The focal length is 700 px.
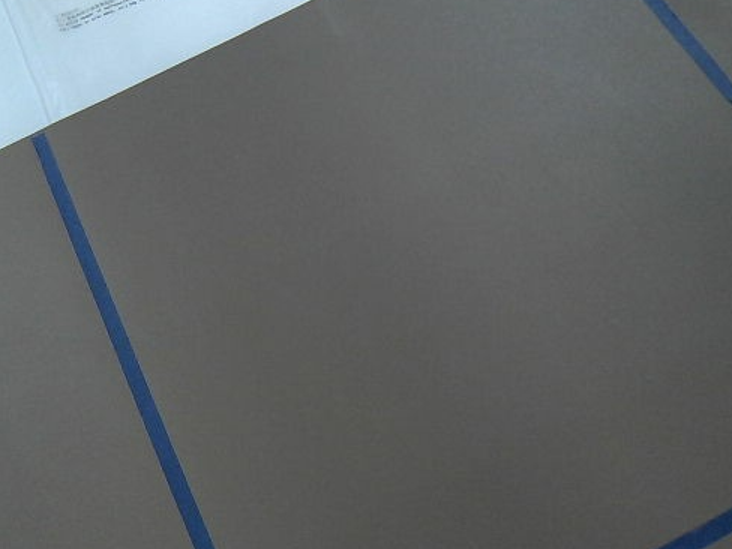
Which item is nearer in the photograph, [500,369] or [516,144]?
[500,369]

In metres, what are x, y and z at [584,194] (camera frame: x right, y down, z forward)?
(0.131, -0.048, 0.430)

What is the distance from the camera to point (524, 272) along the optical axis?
416 mm

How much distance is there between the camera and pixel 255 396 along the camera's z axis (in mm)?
397

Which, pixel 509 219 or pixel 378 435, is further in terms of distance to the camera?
pixel 509 219

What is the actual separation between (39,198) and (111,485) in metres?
0.192

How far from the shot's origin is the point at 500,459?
38.2 centimetres

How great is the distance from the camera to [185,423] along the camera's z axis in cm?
39.4

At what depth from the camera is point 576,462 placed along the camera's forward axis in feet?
1.246

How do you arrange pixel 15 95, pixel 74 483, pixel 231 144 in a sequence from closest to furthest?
pixel 74 483 → pixel 231 144 → pixel 15 95

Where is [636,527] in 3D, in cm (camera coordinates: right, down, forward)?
(14.1, 13.2, 36.8)

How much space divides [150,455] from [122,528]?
0.042 m

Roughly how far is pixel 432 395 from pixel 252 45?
10.39 inches

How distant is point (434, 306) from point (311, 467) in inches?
4.56

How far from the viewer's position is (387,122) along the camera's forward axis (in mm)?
452

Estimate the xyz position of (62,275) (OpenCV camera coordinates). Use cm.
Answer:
(-19.0, 0.0, 42.5)

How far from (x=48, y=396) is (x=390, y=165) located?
0.250 metres

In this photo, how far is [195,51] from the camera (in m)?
0.587

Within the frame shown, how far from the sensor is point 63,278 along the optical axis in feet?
1.394

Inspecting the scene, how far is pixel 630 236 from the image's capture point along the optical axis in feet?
1.380

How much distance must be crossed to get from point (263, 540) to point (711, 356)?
0.874 feet

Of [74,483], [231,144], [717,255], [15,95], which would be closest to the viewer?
[74,483]
